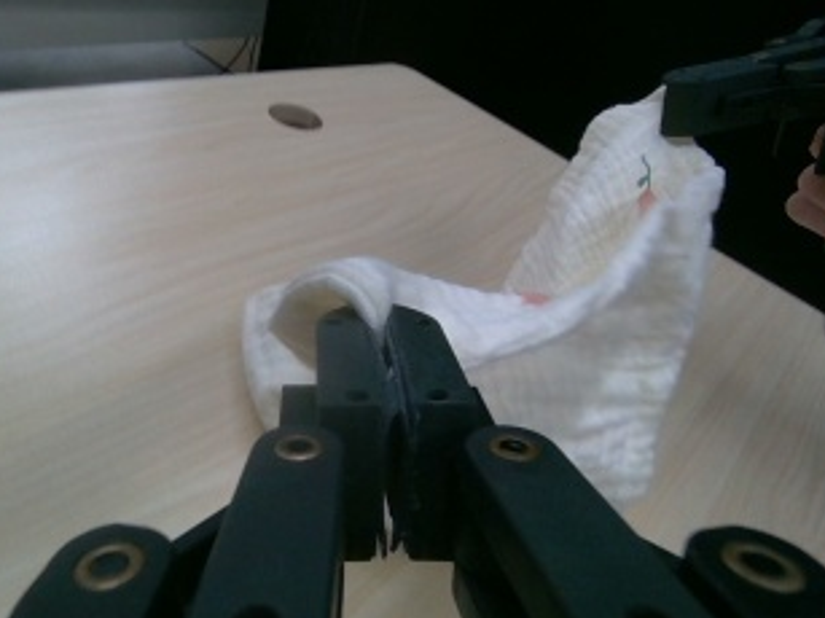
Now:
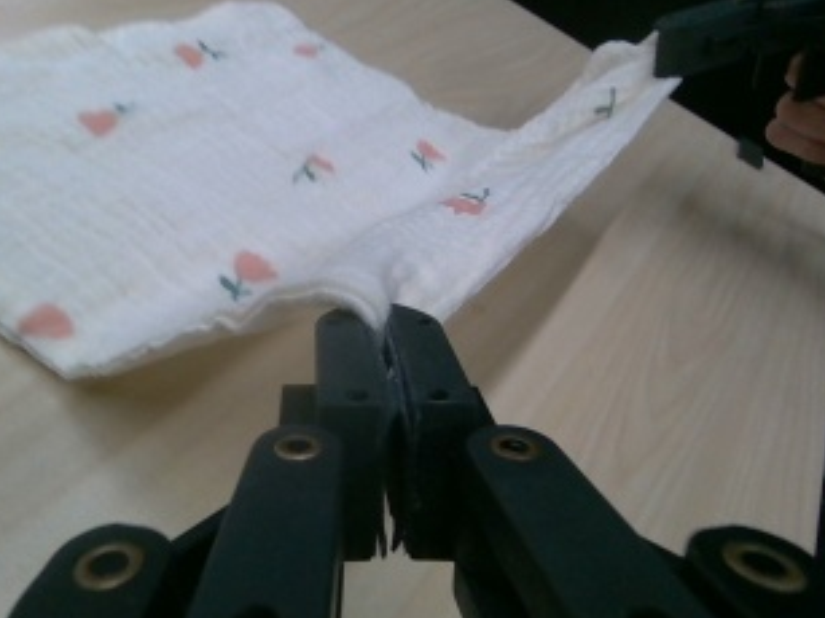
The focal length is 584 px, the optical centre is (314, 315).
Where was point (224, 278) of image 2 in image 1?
hidden
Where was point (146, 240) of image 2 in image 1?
hidden
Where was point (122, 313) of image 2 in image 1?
hidden
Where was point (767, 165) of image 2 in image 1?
out of view
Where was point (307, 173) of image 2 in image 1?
hidden
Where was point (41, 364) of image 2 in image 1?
hidden
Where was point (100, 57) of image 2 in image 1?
[240, 272]
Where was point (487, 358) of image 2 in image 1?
hidden
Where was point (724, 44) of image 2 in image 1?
moved
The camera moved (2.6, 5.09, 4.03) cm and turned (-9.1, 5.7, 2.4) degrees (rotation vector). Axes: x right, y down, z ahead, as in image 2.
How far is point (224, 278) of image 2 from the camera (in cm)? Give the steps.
In image 1: hidden, so can't triangulate
Estimated depth ≈ 21.3 cm
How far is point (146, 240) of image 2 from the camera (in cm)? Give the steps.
In image 1: hidden, so can't triangulate
Estimated depth ≈ 21.3 cm
